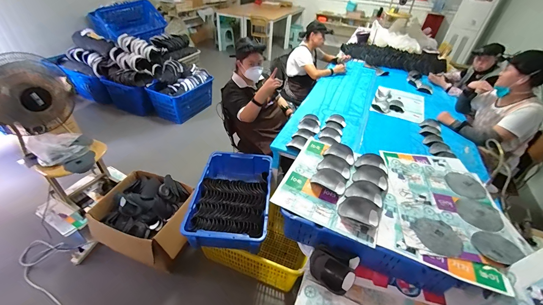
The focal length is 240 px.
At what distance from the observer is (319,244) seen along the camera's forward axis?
36.70 inches

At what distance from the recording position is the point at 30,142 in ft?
4.673

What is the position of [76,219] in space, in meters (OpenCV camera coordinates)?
(-1.270, 0.437, 1.591)

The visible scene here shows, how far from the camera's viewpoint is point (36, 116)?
1.322 meters

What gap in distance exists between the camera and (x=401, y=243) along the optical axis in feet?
2.706

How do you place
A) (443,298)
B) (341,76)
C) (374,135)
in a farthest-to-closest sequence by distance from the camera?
(341,76) → (374,135) → (443,298)

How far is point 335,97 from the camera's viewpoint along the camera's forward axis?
208.4cm

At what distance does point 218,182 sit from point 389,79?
207.4 cm

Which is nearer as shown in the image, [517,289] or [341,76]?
[517,289]

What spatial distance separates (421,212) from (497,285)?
283 millimetres

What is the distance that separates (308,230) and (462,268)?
49.2 centimetres

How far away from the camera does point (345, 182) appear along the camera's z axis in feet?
3.372

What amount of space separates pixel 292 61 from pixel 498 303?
7.905 feet

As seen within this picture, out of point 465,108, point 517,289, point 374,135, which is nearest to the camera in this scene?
point 517,289

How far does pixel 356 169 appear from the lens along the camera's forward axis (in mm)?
1086

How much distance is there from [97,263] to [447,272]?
2012 millimetres

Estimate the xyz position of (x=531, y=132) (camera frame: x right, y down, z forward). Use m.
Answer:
(1.649, -0.127, 1.545)

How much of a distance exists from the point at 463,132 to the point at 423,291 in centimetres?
133.9

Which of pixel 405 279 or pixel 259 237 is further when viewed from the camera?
pixel 259 237

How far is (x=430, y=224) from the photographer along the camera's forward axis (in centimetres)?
88.8

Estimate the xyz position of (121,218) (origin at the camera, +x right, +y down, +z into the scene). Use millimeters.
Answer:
(-911, 402, 1481)

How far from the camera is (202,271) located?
1623mm

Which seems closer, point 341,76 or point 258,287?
point 258,287
